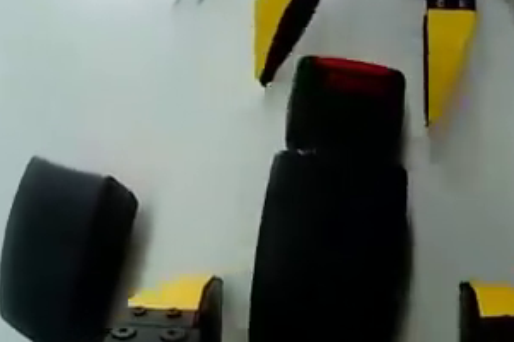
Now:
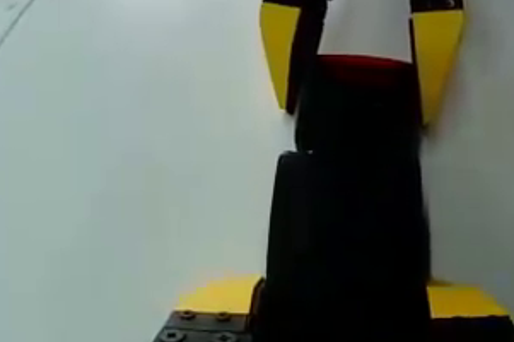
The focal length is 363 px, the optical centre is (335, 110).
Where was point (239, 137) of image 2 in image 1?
[35, 141]
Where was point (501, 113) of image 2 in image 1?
[262, 128]
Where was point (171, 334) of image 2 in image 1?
on the gripper
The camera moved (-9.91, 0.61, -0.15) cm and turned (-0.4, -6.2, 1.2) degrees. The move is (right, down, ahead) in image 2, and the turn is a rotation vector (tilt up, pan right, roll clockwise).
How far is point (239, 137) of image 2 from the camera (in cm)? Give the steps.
Same point in image 1: (35, 141)
Lens distortion: too large to triangulate
Depth by eye: about 16.2 cm
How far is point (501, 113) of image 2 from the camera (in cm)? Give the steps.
Same point in image 1: (262, 128)
Lens distortion: too large to triangulate
Depth by eye: about 17.0 cm
